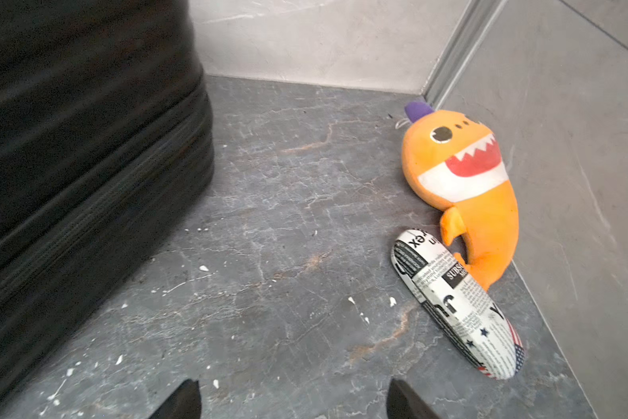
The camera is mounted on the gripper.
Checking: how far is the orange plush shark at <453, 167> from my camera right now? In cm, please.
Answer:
31.2 cm
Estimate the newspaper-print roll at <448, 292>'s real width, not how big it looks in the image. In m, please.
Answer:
0.058 m
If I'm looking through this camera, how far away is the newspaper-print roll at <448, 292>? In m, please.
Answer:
0.269 m
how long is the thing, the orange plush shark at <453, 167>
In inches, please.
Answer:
8.4 in
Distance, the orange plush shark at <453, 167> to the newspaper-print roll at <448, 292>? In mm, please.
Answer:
138 mm
